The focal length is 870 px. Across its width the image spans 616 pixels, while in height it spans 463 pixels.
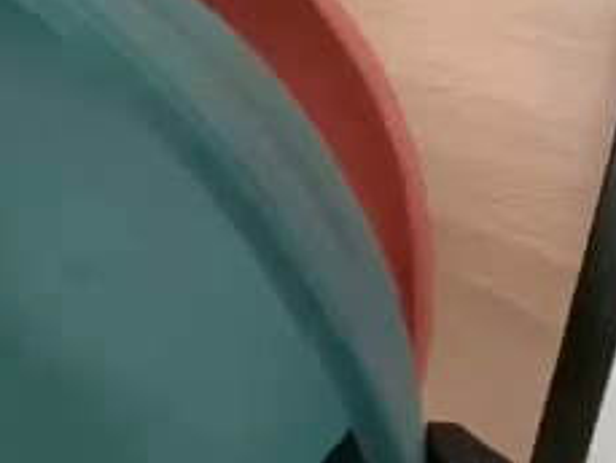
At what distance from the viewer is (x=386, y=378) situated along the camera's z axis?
0.082 m

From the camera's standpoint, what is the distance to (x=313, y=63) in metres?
0.168

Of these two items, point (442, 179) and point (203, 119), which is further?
point (442, 179)

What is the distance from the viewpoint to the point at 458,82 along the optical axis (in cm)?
20.7

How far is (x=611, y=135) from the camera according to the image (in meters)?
0.201

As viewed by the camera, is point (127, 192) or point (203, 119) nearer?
point (203, 119)

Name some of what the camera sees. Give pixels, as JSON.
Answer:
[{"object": "red bowl", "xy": [267, 39]}]

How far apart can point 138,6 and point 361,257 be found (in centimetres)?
3.4

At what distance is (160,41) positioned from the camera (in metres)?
0.074

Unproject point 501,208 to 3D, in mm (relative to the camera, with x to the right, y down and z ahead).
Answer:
(45, -5, 205)

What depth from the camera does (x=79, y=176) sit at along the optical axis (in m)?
0.120

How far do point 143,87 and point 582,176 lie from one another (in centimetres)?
15.4

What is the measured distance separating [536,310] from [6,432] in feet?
0.402

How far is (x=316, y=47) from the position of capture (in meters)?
0.166

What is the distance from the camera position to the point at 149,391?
131 millimetres

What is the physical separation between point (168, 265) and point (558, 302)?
0.375 feet

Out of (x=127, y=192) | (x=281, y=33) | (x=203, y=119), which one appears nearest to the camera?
(x=203, y=119)

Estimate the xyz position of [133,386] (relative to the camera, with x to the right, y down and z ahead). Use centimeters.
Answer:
(-2.6, 2.4, 13.2)
